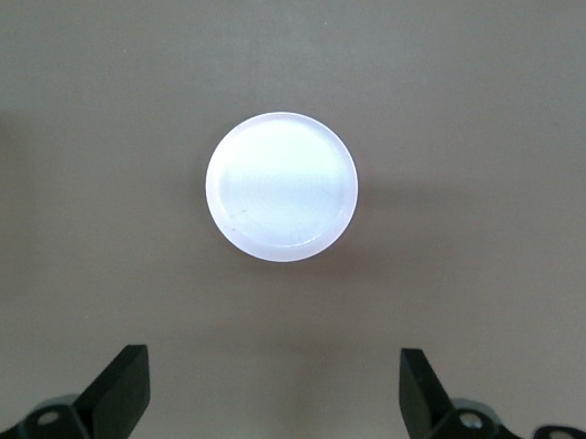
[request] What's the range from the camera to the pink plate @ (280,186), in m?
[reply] 0.533 meters
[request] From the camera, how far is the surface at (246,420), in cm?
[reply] 62.0 centimeters
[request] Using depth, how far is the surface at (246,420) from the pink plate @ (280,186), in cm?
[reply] 34.3 centimeters
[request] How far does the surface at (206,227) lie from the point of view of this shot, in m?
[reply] 0.554 meters
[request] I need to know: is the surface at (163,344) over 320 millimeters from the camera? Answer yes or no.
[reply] yes
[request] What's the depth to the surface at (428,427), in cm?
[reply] 11.7 centimeters
